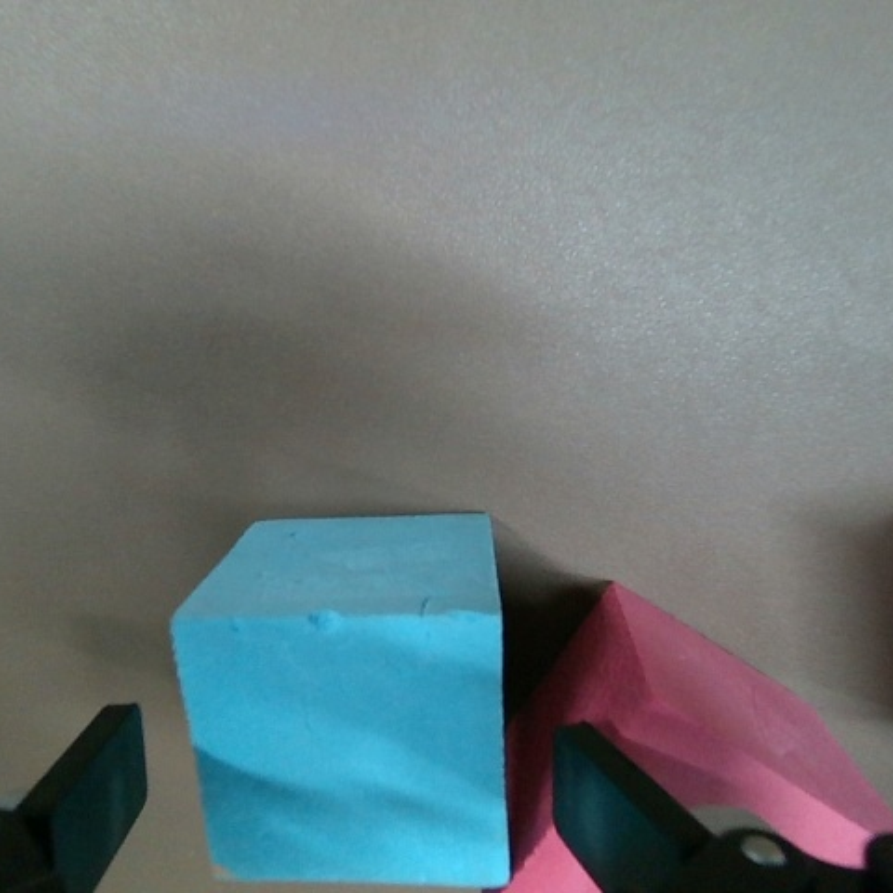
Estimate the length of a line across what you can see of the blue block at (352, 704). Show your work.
Actual size ≈ 5.7 cm
Edges: (187, 710), (501, 699)
Size in the image = √((501 − 187)² + (710 − 699)²) = 314 px
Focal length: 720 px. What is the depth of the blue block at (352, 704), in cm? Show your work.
Distance = focal length × actual size / size in the image = 720 × 5.7 / 314 = 13.1 cm
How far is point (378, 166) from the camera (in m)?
0.17
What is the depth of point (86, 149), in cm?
17.0
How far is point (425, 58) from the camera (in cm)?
16.0
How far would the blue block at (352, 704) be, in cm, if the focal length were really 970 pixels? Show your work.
Distance = focal length × actual size / size in the image = 970 × 5.7 / 314 = 17.6 cm
